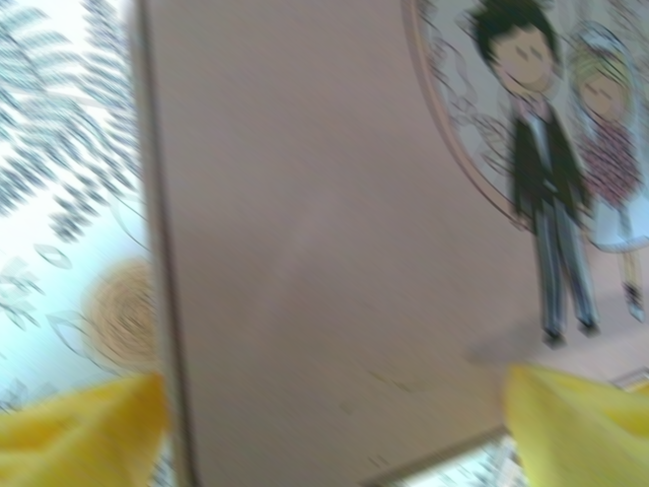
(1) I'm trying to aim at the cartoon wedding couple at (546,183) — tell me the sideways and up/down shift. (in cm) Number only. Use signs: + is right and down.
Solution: [5.7, -4.0]
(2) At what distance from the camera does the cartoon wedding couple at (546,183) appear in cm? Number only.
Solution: 10.6
